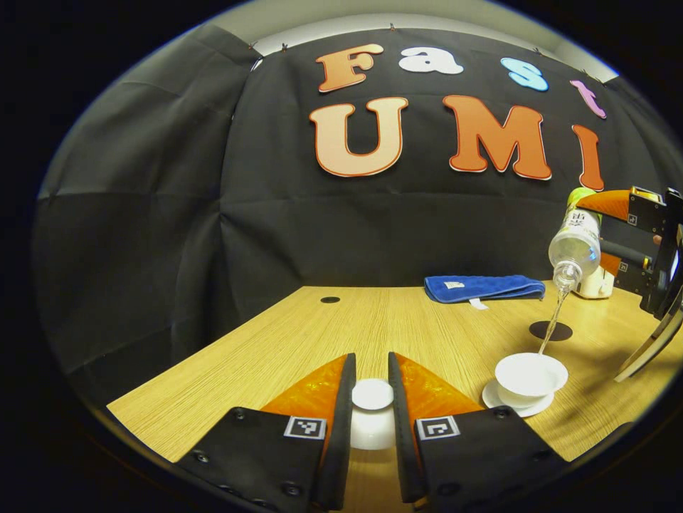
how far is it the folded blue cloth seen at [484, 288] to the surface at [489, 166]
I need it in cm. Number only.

42.0

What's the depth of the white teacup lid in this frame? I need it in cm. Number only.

9.4

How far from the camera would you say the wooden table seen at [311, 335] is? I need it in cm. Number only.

40.4

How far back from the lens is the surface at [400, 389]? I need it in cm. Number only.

9.1

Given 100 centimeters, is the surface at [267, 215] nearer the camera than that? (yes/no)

yes

